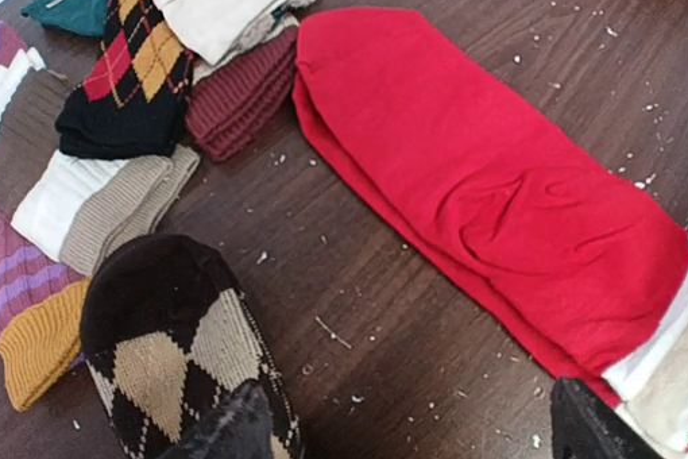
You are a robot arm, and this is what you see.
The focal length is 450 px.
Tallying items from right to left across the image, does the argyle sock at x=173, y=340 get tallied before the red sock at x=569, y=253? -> no
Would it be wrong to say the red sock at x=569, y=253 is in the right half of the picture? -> no
